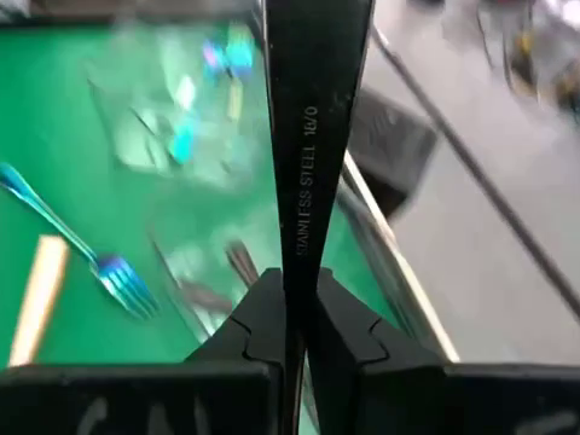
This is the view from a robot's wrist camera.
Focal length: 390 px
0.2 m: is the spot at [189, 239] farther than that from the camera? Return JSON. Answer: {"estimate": true}
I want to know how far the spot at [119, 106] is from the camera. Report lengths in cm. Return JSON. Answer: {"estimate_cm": 42.3}
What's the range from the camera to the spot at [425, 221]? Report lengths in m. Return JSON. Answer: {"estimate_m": 1.613}
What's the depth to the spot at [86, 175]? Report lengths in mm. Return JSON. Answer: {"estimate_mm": 372}
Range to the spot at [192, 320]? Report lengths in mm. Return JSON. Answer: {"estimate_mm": 337}
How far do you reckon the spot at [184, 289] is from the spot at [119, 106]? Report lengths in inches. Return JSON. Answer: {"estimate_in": 8.8}
